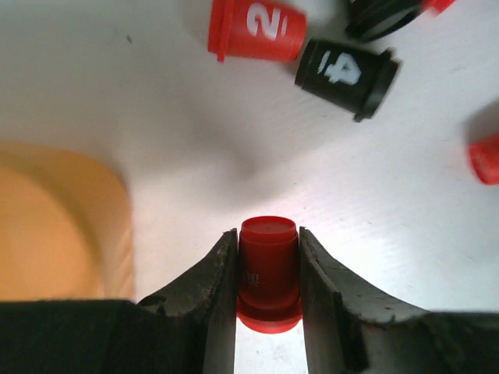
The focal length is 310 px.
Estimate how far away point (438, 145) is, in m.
0.168
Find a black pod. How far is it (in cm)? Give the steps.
Location: (351, 77)
Endpoints: (304, 51), (385, 92)
Span in the image = √((385 - 304)² + (92 - 51)²) = 91 px
Real span ≈ 4.0 cm
Distance from the camera = focal length × real span / span in the image = 310 × 4.0 / 91 = 13.6 cm
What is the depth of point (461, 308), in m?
0.201
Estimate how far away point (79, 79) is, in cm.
16.7
